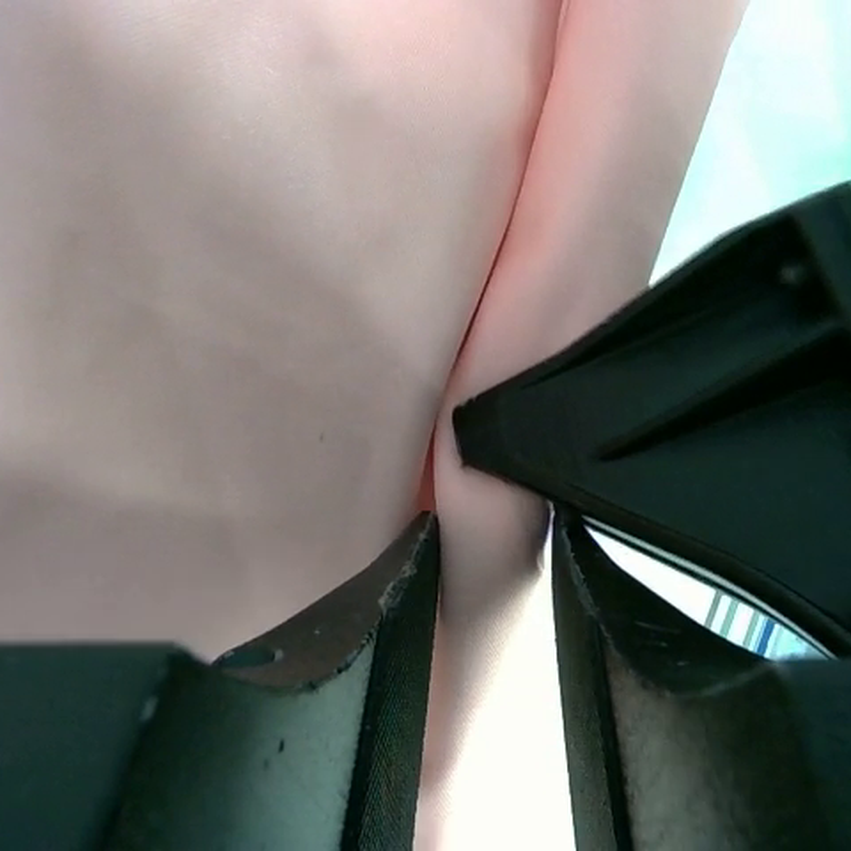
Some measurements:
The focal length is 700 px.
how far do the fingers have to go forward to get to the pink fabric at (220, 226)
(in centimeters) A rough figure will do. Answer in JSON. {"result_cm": 2}
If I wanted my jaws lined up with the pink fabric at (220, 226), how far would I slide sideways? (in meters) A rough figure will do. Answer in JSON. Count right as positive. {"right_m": -0.04}
